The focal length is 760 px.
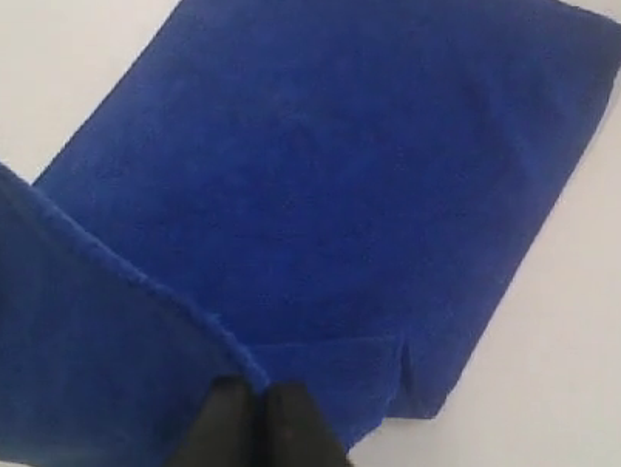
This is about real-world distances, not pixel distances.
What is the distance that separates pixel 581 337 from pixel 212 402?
0.376 metres

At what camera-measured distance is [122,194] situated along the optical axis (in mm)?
490

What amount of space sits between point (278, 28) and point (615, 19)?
0.221 meters

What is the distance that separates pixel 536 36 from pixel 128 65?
27.3 centimetres

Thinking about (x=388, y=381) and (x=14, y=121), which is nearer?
(x=388, y=381)

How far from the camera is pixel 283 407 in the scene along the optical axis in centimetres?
10.4

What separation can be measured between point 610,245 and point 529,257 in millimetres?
47

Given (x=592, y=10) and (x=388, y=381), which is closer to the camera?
(x=388, y=381)

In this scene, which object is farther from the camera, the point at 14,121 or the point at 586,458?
the point at 14,121

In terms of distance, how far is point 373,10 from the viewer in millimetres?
520

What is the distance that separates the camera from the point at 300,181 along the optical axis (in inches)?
18.93

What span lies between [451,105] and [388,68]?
1.91 inches

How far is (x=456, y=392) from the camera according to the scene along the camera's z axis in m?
0.432

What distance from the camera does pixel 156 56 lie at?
1.736 ft

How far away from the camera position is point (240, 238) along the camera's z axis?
0.472 m

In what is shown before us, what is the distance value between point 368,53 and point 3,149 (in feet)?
0.837

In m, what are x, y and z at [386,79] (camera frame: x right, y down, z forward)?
(0.049, -0.099, 0.498)

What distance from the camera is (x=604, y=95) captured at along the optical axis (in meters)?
0.493

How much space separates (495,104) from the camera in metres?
0.485

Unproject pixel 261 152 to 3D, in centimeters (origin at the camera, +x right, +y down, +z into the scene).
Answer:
(-3.2, -5.3, 49.1)

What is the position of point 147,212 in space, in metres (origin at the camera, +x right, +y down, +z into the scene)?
(-0.105, -0.013, 0.484)
